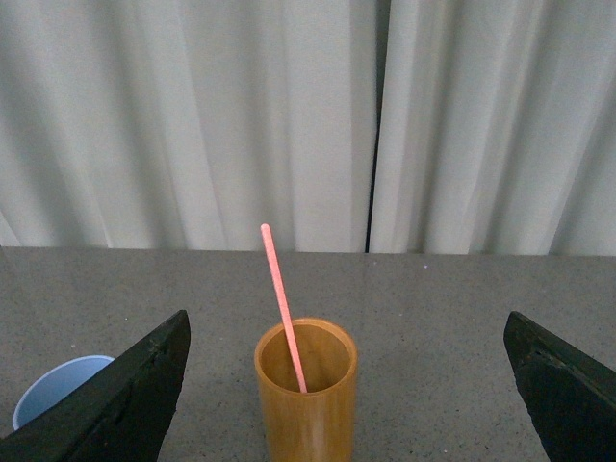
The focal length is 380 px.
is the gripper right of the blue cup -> Yes
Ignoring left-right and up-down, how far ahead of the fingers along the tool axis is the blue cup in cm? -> Something like 14.4 cm.
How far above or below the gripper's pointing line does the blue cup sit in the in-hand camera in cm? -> Around 19.5 cm down, I think.
